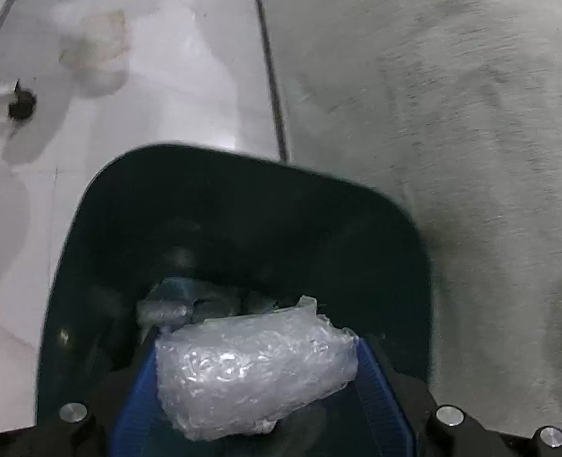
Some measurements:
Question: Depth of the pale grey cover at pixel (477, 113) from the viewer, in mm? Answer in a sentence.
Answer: The z-distance from the camera to the pale grey cover at pixel (477, 113) is 192 millimetres.

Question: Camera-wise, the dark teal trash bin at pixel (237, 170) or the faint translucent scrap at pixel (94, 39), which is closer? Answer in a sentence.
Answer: Of the faint translucent scrap at pixel (94, 39) and the dark teal trash bin at pixel (237, 170), the one nearer the lens is the dark teal trash bin.

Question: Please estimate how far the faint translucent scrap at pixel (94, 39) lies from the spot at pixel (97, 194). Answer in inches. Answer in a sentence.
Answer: The vector from the faint translucent scrap at pixel (94, 39) to the spot at pixel (97, 194) has a length of 21.1 inches.

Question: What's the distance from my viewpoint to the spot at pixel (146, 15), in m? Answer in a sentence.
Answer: In camera coordinates, the spot at pixel (146, 15) has a depth of 0.613 metres.

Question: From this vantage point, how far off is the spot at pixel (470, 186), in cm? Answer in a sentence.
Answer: Looking through the camera, the spot at pixel (470, 186) is about 19.8 centimetres away.

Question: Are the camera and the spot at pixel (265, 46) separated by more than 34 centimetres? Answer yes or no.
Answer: Yes.

